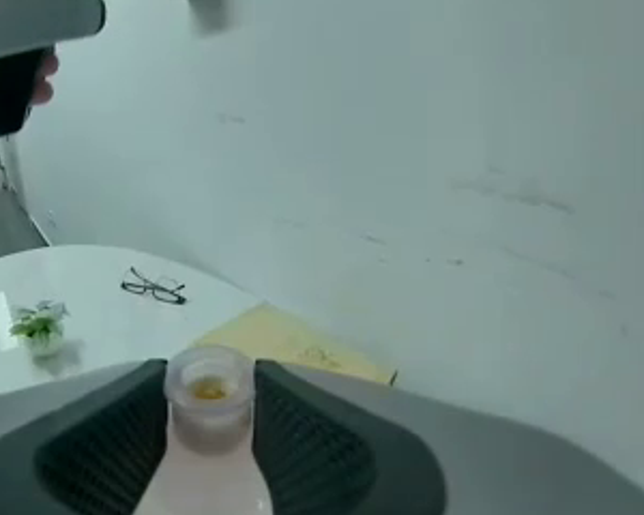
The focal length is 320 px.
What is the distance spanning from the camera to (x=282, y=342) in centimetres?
43.1

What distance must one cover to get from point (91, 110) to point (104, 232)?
0.47 metres

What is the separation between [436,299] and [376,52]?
0.30 metres

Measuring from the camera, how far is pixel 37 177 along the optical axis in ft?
5.29

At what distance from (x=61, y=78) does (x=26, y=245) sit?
207.0 cm

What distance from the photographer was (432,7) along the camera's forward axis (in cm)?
29.6

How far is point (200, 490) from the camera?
295 mm

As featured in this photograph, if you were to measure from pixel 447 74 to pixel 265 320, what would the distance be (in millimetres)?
381

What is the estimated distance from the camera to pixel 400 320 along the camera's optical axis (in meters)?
0.46

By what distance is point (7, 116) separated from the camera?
111 millimetres

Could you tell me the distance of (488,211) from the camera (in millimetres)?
354

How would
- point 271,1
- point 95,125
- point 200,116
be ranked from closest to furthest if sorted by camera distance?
point 271,1 < point 200,116 < point 95,125

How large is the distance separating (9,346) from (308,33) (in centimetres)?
67.0

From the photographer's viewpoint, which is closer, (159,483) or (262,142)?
(159,483)

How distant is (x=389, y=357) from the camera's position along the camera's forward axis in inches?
19.06

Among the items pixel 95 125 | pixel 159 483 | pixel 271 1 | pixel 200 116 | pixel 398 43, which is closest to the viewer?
pixel 159 483

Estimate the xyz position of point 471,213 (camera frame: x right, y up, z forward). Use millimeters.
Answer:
(165, 43, 365)

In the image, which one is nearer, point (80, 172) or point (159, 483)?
point (159, 483)

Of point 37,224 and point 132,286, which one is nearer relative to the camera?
point 132,286

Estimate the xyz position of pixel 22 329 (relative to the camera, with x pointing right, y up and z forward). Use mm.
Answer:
(-412, -128, 338)

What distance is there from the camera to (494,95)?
0.31 meters

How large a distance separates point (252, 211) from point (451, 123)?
33.8cm

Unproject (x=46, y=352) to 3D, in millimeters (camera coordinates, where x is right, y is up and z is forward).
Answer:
(-395, -167, 371)
